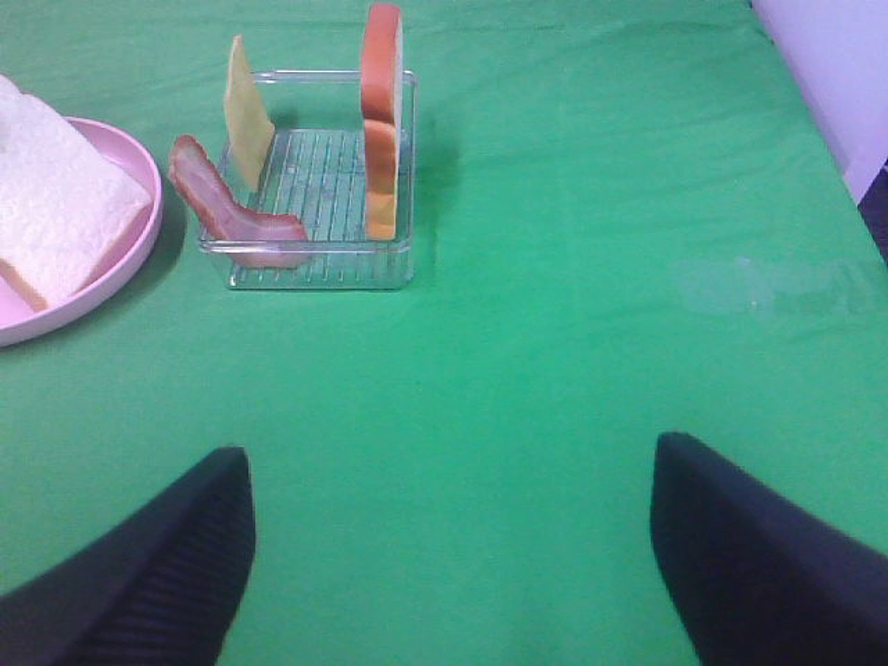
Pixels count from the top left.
To bring the plate at pixel <20, 322> to the bread slice at pixel <383, 35>, is the motion to the right or to the left in the image?
Right.
Can you tell me whether the gripper should move up or down in the image to get away from the bread slice at pixel <383, 35>?
Down.
In screen terms, is the plate at pixel <20, 322> up or down from the bread slice at pixel <383, 35>?
Down.
gripper goes 20 centimeters forward, fingertips short of the plate at pixel <20, 322>?
Yes.
